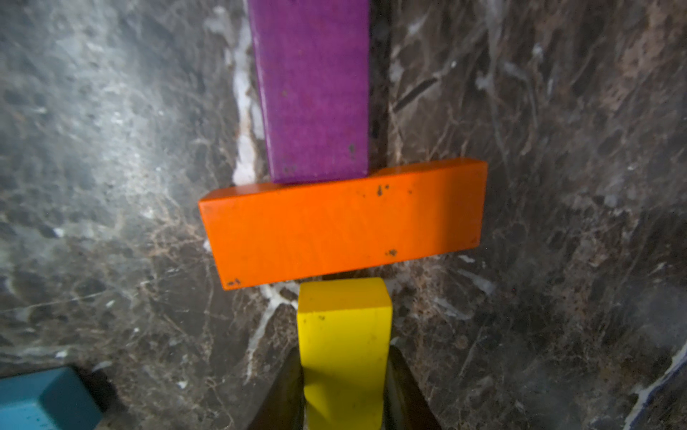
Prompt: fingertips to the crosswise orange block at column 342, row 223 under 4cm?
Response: No

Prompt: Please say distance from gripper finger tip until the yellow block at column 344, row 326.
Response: 3cm

